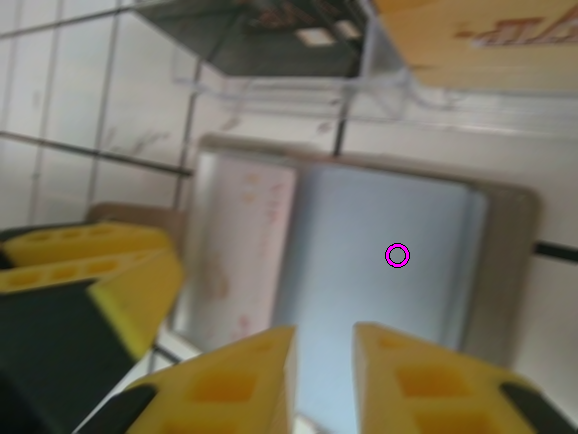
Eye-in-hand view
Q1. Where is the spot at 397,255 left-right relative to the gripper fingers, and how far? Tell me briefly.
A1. 1.0 inches to the right or so.

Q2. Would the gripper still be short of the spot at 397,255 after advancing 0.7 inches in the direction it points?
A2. Yep.

